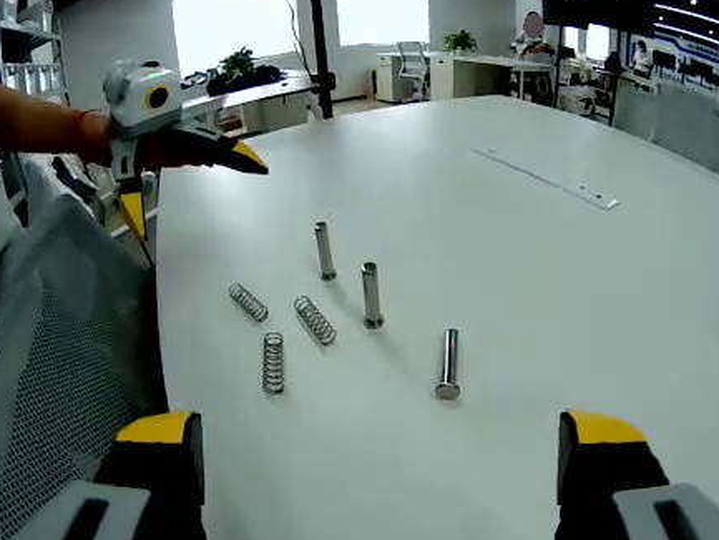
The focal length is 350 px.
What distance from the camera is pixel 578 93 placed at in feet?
10.091

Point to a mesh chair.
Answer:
(30, 343)

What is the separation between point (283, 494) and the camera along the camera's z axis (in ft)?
0.596

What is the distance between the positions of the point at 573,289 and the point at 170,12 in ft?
16.169

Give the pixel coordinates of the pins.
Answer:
(372, 296)

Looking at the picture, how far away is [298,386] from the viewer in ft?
0.817

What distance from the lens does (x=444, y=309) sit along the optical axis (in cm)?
29.9

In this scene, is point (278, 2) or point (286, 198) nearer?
point (286, 198)

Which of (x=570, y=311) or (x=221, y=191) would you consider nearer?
(x=570, y=311)

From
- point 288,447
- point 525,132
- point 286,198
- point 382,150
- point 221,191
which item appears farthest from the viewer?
point 525,132

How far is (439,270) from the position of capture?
1.126ft

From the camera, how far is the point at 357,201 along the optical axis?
47.8 centimetres

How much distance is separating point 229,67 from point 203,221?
2.971 meters

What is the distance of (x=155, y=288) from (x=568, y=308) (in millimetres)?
458

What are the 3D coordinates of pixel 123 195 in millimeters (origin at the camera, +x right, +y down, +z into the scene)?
(-214, -64, 260)

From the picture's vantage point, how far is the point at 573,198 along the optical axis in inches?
17.54

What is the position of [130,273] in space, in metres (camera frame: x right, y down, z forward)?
(-0.273, 0.007, 0.353)

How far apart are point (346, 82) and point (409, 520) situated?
5.361 meters

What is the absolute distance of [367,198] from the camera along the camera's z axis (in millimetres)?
483
